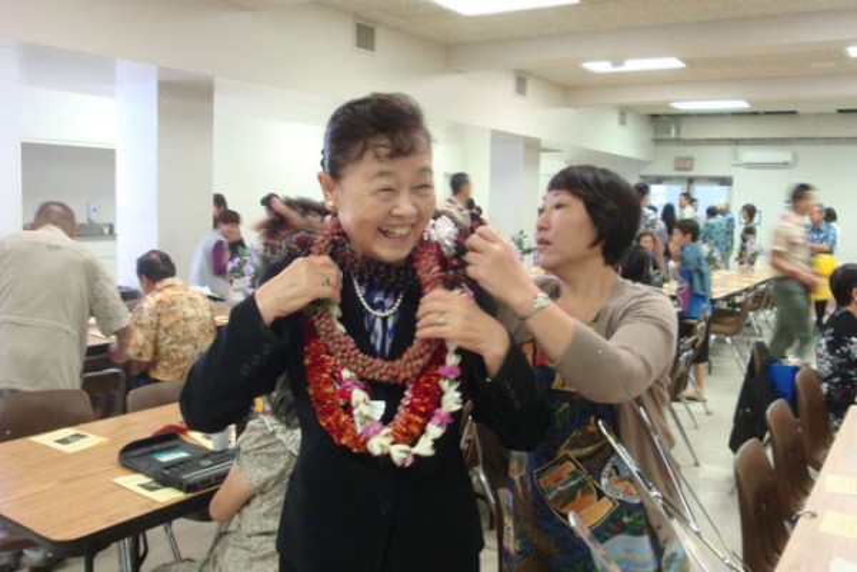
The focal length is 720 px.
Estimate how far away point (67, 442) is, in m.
2.529
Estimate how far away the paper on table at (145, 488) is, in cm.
212.8
